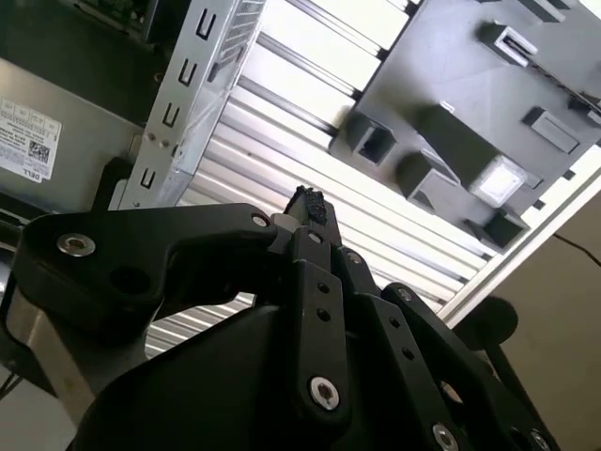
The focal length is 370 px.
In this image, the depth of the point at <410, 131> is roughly 35 cm.
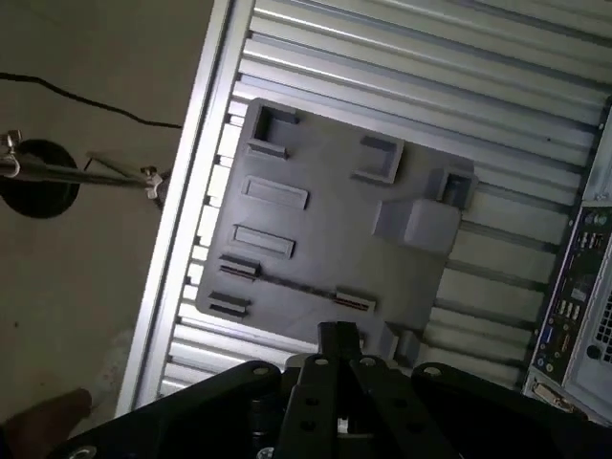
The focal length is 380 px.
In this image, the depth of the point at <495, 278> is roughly 37 cm.
